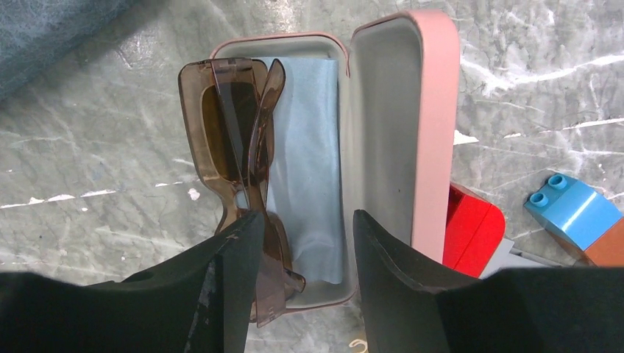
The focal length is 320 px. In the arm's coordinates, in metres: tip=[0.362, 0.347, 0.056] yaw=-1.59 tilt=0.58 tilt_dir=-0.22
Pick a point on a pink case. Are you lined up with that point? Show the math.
Pink case: at (388, 121)
Spot straight below the gripper: (299, 189)
Gap right in the picture ≈ 0.037 m
Gap up in the picture ≈ 0.043 m
Picture right, in the arm's axes = (cos(yaw), sin(yaw)) = (cos(-1.59), sin(-1.59)) = (-0.019, -1.000)
Picture up, in the arm's axes = (-sin(yaw), cos(yaw)) = (1.000, -0.019)
Move = gap right × picture right + gap up × picture up = 0.037 × (-0.019, -1.000) + 0.043 × (1.000, -0.019) = (0.042, -0.038) m
Goal = tip + move = (0.362, 0.347) + (0.042, -0.038) = (0.404, 0.309) m
Distance to move = √(0.042² + (-0.038)²) = 0.057 m
Lined up (within 0.02 m)? 0.057 ≥ 0.02, so no
